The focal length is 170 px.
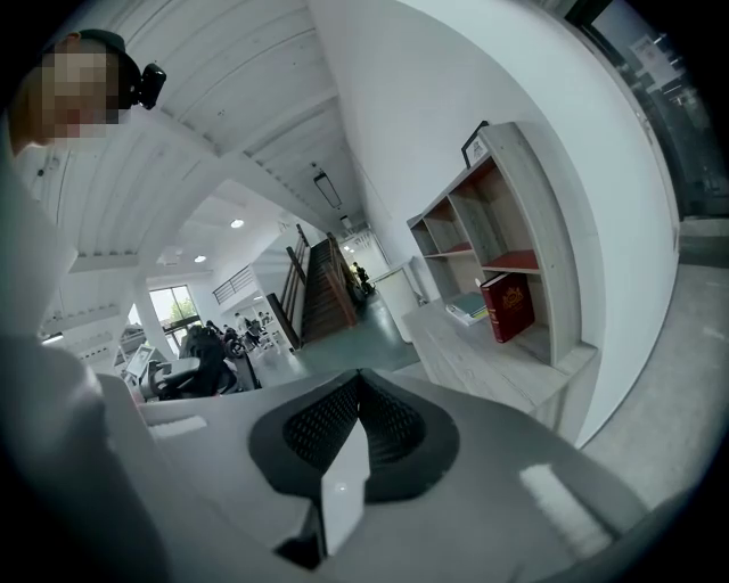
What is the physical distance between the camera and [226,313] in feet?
18.872

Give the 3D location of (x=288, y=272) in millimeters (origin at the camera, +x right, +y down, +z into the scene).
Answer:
(-2082, -527, 4552)

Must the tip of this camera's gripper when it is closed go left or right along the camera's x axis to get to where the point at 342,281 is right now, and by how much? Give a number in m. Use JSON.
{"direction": "left", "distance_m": 0.459}

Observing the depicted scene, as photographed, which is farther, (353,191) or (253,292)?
(253,292)

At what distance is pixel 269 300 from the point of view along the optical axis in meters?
3.338

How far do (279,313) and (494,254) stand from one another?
12.133 ft

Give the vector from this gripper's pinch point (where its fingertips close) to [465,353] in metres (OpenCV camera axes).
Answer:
(0.401, 0.187, 0.479)

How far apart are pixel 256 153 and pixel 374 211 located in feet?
6.654

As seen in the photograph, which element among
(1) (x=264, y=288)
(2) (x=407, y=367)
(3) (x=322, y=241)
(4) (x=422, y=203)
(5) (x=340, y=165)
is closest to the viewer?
(4) (x=422, y=203)

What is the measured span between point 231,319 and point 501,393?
25.287 feet

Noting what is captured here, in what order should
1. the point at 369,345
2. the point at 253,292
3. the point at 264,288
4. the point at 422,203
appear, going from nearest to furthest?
the point at 422,203 → the point at 369,345 → the point at 264,288 → the point at 253,292

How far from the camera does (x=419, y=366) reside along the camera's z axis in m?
1.342

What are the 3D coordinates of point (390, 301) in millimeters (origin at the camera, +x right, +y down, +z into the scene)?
(261, 94, 1656)

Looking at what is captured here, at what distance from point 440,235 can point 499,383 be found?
0.709 metres

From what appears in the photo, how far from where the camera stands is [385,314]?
293.2 cm

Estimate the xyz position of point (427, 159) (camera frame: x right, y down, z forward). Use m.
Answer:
(0.314, -0.644, 0.690)

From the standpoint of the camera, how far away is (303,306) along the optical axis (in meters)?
4.396

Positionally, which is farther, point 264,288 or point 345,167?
point 264,288

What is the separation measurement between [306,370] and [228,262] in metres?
5.507

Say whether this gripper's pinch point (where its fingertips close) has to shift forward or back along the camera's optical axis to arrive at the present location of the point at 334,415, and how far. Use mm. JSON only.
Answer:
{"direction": "back", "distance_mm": 27}

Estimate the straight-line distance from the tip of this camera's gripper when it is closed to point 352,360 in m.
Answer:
1.996

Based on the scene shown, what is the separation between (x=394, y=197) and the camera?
4.959ft

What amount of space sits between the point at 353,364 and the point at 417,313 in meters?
1.037

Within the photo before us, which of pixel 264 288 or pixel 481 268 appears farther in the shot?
pixel 264 288

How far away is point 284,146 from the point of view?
1564mm

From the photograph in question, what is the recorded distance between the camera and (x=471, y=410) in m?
0.057

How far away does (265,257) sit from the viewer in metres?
3.861
